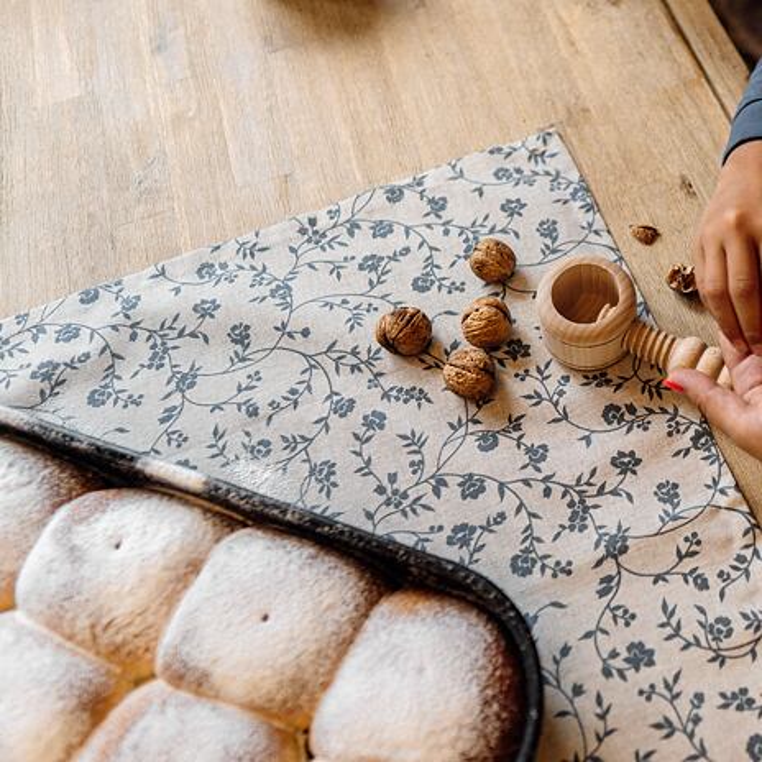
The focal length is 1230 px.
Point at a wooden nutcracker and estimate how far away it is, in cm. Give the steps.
Position in the image: (610, 322)
Opposite edges: (539, 288), (729, 381)
Size in pixels = sqrt((729 - 539)^2 + (381 - 288)^2) = 212 px
Physical size: about 12.9 cm
Distance from the camera = focal length * physical size / size in pixels = 1230 * 12.9 / 212 = 74.8 cm
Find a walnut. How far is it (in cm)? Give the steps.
Position in the image: (404, 330)
Opposite edges: (376, 332), (431, 330)
Size in pixels = sqrt((431 - 376)^2 + (332 - 330)^2) = 55 px
Physical size: about 3.5 cm
Distance from the camera = focal length * physical size / size in pixels = 1230 * 3.5 / 55 = 78.3 cm
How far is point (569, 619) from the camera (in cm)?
71.8
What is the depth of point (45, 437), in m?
0.704
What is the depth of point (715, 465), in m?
0.750
